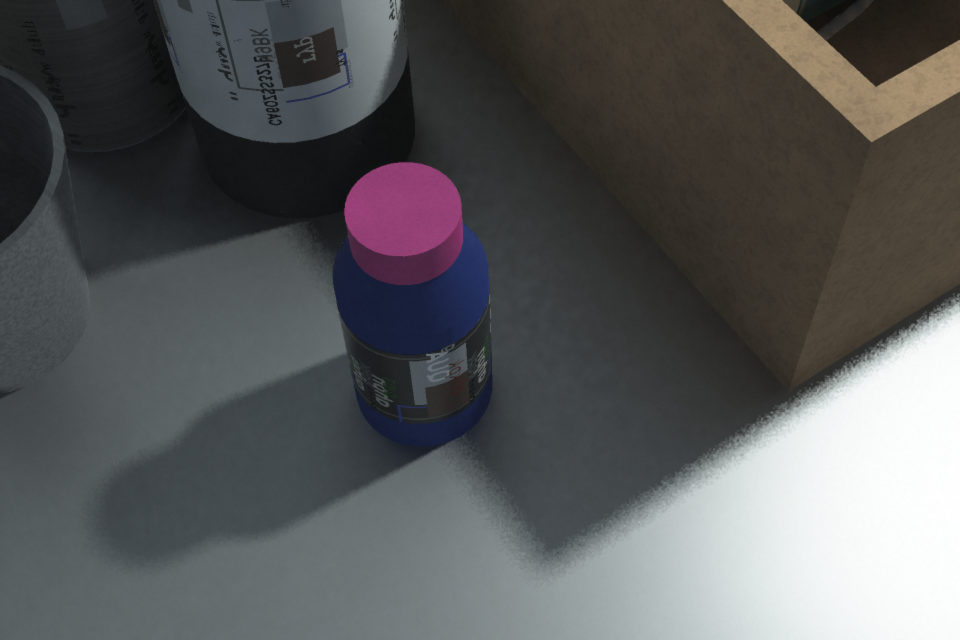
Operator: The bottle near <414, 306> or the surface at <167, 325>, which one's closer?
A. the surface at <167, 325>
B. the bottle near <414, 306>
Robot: B.
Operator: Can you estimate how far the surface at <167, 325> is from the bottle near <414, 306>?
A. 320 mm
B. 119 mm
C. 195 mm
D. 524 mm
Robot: B.
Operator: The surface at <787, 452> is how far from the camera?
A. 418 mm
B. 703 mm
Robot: A.
